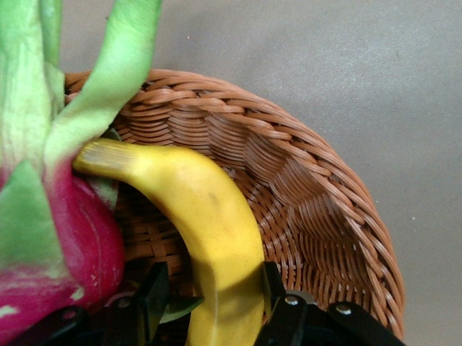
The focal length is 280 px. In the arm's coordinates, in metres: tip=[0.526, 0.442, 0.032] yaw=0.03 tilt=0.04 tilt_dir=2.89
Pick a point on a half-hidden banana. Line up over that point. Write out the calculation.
Half-hidden banana: pixel (210, 223)
Going straight down, the gripper lands at: (214, 275)
Error right in the picture ≈ 0.002 m
Error up in the picture ≈ 0.041 m
Picture right, in the arm's axes = (cos(yaw), sin(yaw)) = (cos(0.03), sin(0.03)) = (1.000, 0.030)
Picture up, in the arm's axes = (-sin(yaw), cos(yaw)) = (-0.030, 1.000)
Move = error right · picture right + error up · picture up = 0.002 · (1.000, 0.030) + 0.041 · (-0.030, 1.000) = (0.001, 0.041) m
New position = tip + move = (0.526, 0.442) + (0.001, 0.041) = (0.527, 0.483) m
Distance to move = √(0.001² + 0.041²) = 0.041 m
Already lined up (within 0.02 m)? 0.041 ≥ 0.02, so no
